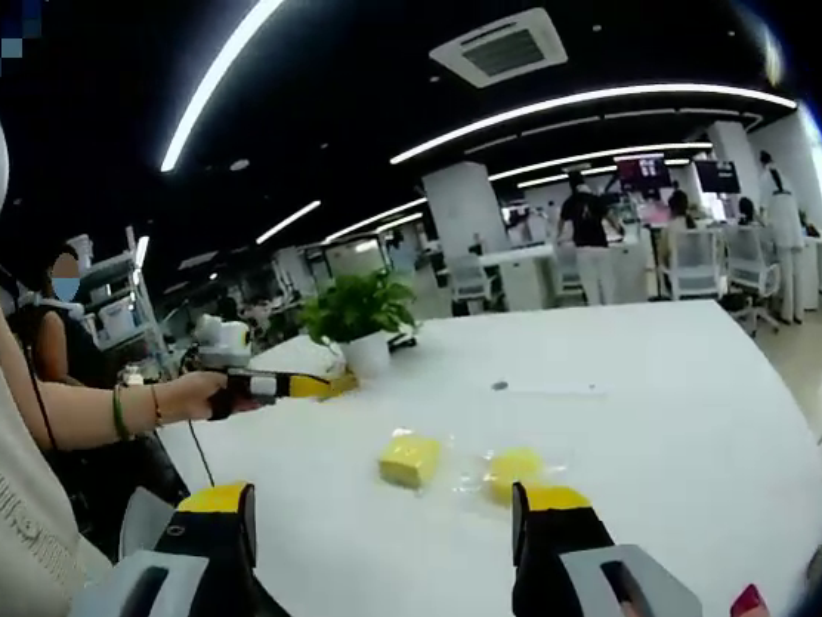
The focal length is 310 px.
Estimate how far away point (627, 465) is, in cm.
31.8
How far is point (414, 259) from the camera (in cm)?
580.9
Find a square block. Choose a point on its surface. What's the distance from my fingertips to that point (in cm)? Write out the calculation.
Where the fingertips would meet: at (408, 477), depth ≈ 12.8 cm
Square block: at (410, 459), depth ≈ 46.5 cm
Forward = object depth - fingertip depth = 46.5 - 12.8 = 33.7 cm
Right of the fingertips ≈ 3.1 cm
Down from the fingertips ≈ 11.6 cm
Distance = √(forward² + right² + down²) = √(33.7² + 3.1² + 11.6²) = 35.8 cm
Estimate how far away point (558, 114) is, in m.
3.37
